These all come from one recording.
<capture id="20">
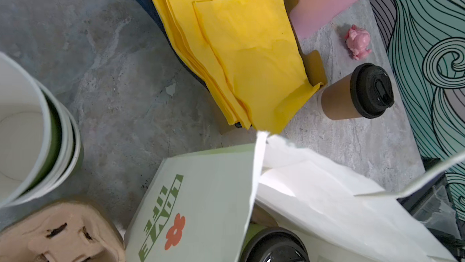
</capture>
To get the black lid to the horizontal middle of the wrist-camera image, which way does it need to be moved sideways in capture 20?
left
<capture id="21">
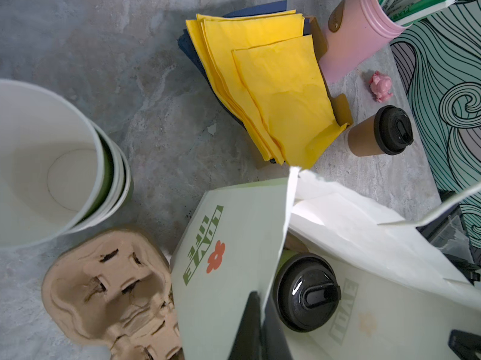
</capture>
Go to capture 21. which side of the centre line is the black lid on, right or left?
right
